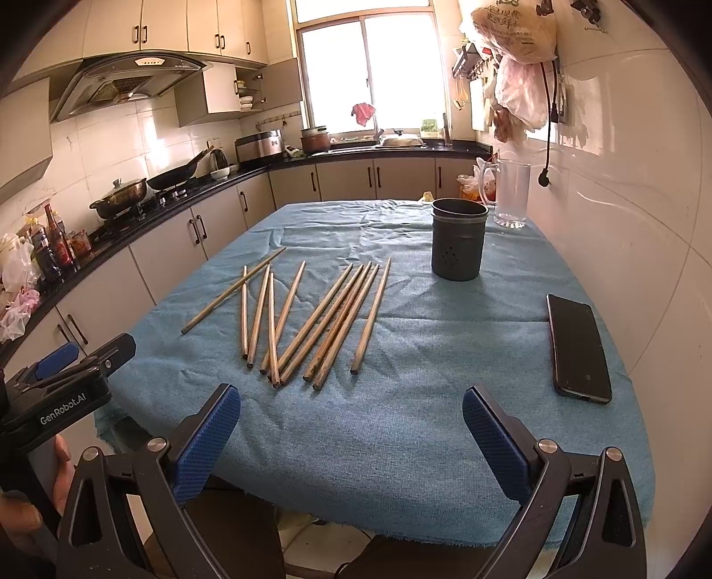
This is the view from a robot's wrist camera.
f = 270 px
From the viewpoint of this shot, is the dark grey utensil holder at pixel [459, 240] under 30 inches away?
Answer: yep
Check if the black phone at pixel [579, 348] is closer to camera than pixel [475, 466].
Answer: nope
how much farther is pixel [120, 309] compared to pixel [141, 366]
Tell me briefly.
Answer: Something like 19.3 inches.
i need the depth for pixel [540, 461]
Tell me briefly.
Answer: That's 2.2 inches.
